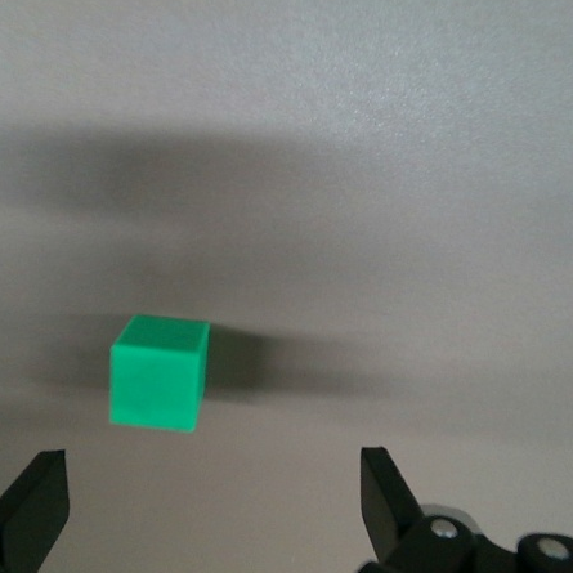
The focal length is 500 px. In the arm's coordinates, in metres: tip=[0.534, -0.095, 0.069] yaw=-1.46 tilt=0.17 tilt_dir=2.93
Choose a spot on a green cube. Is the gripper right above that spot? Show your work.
Green cube: at (160, 372)
Spot straight below the gripper: (230, 364)
Offset right in the picture: about -0.025 m
Offset up in the picture: about 0.013 m
Picture right, in the arm's axes = (cos(yaw), sin(yaw)) = (cos(-1.46), sin(-1.46)) = (0.111, -0.994)
Picture up, in the arm's axes = (-sin(yaw), cos(yaw)) = (0.994, 0.111)
Move = offset right * picture right + offset up * picture up = -0.025 * (0.111, -0.994) + 0.013 * (0.994, 0.111) = (0.010, 0.026) m
New position = tip + move = (0.534, -0.095) + (0.010, 0.026) = (0.544, -0.069) m
Length of the move = sqrt(0.010^2 + 0.026^2) = 0.028 m
Lined up (within 0.02 m)? 0.028 >= 0.02, so no
